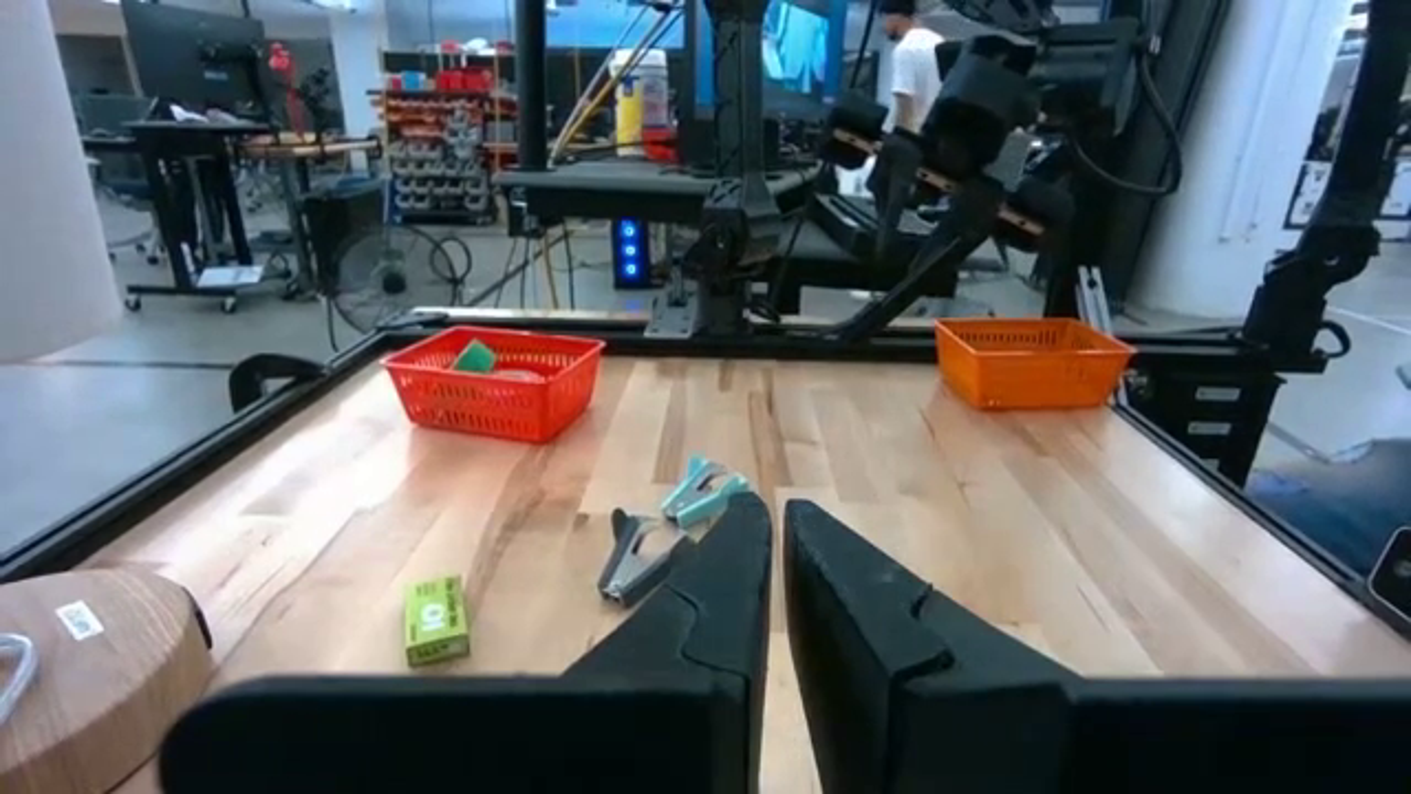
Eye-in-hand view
> Which vertical rule-of-thirds line is the yellow-green staple box at (437, 620) farther from: right or left?
right
> If the yellow-green staple box at (437, 620) slid sideways at a constant speed, which way, left or right, would get it out of the photo later?
right
